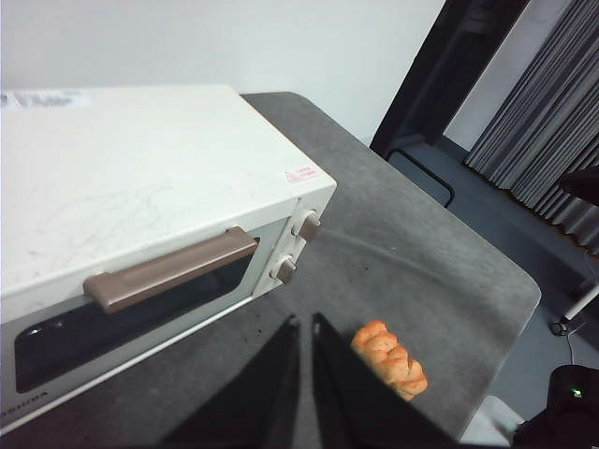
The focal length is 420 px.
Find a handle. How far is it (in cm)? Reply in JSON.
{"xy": [117, 290], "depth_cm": 28.0}
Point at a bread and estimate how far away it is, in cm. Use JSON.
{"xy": [375, 343], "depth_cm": 54.8}
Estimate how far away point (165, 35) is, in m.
0.73
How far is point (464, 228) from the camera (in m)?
0.97
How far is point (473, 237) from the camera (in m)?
0.96
